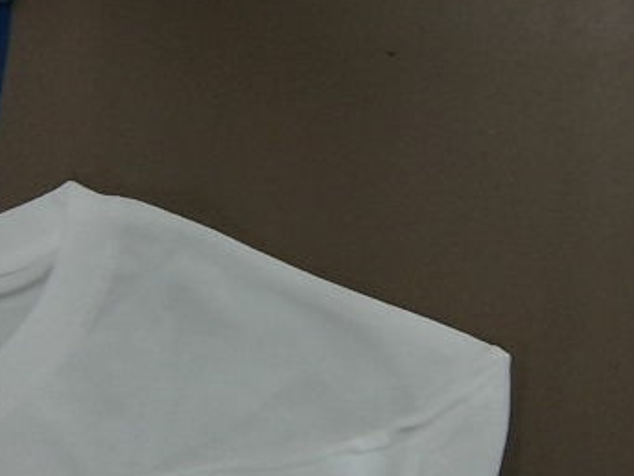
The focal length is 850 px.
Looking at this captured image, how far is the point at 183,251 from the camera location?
0.383 meters

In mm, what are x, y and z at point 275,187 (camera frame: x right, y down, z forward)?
(-18, -23, 380)

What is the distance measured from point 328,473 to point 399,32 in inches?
7.56

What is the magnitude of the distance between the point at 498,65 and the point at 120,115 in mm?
173

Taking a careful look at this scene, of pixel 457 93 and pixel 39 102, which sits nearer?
pixel 457 93

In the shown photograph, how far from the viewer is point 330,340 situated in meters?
0.367

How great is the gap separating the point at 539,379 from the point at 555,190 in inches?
3.11

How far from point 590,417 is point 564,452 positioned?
1.8 centimetres

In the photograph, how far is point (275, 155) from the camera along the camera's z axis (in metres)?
0.381

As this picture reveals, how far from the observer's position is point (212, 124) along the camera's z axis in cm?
38.8

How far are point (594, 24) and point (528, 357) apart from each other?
0.484ft

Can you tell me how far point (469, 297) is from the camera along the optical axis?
36.1 centimetres

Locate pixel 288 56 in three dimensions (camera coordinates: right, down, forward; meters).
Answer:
(-0.013, -0.083, 0.385)

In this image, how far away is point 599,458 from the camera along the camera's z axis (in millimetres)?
345

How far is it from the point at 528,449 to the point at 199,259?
0.160m

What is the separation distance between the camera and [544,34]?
365 millimetres

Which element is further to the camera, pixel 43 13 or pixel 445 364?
pixel 43 13

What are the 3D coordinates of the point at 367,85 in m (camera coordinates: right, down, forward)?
(0.023, -0.068, 0.377)

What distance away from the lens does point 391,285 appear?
367 millimetres

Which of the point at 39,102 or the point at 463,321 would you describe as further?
the point at 39,102

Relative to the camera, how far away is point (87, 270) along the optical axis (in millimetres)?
389
